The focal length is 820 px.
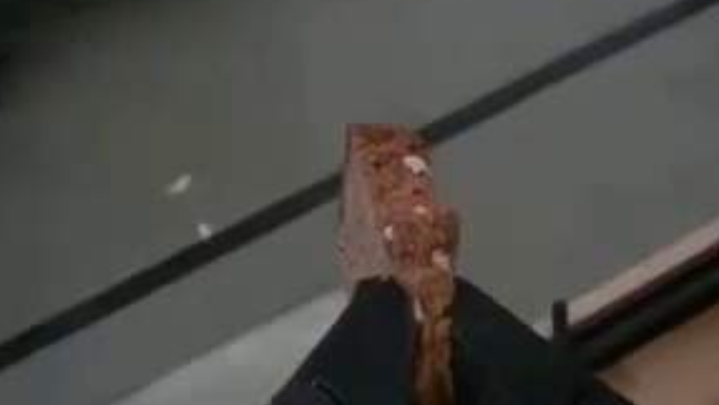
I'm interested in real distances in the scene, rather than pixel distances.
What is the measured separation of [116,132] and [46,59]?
49.2cm

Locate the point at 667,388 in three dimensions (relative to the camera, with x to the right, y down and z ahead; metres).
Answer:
(0.146, 0.088, 0.386)

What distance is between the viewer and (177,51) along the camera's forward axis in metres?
2.220

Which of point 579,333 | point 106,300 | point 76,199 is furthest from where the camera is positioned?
point 76,199

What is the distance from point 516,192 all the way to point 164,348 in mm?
742

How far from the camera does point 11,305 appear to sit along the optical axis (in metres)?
1.704

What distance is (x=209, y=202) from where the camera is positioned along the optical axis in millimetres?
1782

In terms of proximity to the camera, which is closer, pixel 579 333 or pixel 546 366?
pixel 546 366

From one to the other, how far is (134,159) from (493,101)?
2.810 feet

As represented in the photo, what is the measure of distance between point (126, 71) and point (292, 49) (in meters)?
0.471

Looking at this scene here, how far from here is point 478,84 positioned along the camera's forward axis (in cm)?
185.5

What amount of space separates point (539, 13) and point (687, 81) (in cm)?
42.5

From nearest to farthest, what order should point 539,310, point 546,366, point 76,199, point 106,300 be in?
point 546,366 < point 539,310 < point 106,300 < point 76,199

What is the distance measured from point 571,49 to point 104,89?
121.4cm

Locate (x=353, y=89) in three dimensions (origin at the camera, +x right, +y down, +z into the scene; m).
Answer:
(-0.015, -0.271, 1.942)

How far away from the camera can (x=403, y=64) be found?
1961 millimetres

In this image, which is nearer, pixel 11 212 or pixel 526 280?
pixel 526 280

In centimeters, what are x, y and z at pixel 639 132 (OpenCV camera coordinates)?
(56.6, -14.3, 164.1)

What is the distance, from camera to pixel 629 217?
1.504 metres

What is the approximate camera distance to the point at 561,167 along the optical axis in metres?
1.626

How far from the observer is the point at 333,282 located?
5.117 feet

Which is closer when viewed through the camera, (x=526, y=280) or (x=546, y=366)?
(x=546, y=366)

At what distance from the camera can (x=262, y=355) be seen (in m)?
0.219
